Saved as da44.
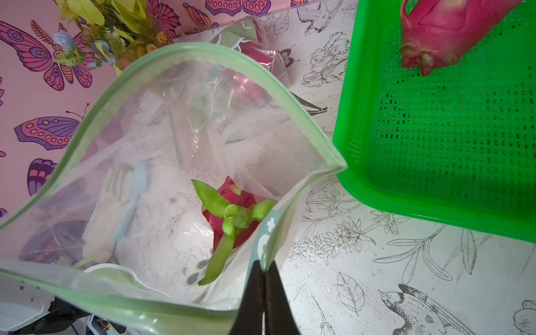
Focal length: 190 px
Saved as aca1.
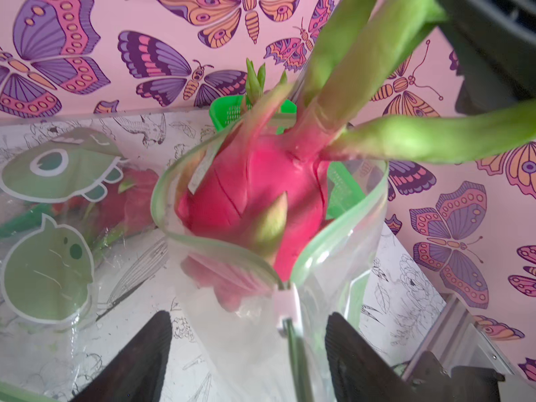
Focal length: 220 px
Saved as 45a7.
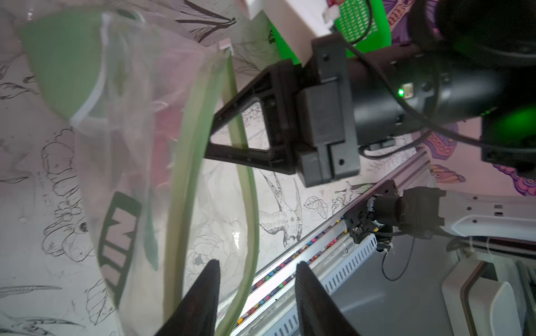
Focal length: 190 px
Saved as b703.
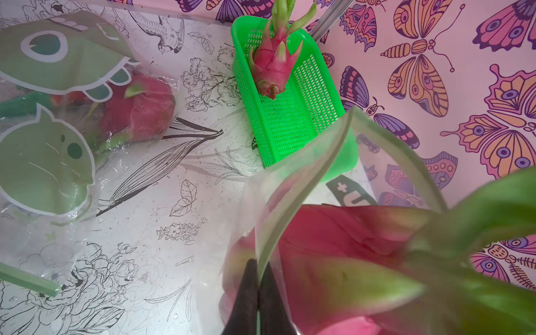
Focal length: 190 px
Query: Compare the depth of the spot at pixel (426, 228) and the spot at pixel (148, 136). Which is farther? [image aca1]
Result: the spot at pixel (426, 228)
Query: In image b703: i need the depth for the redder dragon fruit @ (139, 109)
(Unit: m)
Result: ~0.267 metres
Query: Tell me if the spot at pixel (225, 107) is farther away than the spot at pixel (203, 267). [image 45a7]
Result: nope
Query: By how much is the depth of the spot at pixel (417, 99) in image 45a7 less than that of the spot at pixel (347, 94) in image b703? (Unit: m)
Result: 0.565 metres
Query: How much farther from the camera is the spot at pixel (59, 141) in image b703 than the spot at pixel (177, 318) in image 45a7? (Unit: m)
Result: 0.155 metres
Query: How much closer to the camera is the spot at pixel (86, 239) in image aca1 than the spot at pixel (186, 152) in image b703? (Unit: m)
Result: 0.099 metres
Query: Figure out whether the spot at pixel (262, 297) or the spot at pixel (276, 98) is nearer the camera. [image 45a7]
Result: the spot at pixel (276, 98)
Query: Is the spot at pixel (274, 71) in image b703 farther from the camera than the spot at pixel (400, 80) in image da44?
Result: yep
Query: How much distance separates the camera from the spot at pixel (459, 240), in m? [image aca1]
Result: ~0.593 metres
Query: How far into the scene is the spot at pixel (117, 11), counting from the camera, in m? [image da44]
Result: ~0.420 metres
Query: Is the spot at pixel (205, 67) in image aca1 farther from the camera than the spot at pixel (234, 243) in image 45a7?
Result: yep
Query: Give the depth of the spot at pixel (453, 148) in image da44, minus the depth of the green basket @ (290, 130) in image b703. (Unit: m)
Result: -0.254 metres
